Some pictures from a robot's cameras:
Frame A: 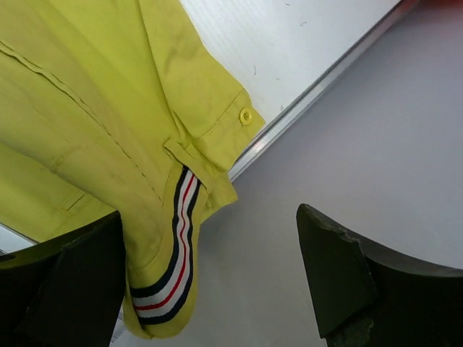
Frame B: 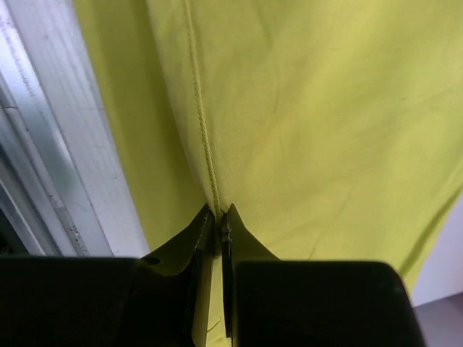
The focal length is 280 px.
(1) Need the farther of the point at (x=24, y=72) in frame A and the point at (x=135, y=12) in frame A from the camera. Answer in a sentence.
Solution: The point at (x=135, y=12) in frame A is further away.
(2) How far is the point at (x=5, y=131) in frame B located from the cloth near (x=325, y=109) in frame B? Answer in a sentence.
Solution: They're about 198 mm apart.
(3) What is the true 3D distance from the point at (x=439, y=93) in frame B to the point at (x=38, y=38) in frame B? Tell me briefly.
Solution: Somewhere around 259 mm.
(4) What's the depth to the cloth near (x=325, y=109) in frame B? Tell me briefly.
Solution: Close to 188 mm.
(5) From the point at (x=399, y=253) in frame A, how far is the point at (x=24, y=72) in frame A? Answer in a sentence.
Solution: My estimate is 198 mm.
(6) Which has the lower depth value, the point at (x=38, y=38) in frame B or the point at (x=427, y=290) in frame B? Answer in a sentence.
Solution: It looks like the point at (x=38, y=38) in frame B is nearer.
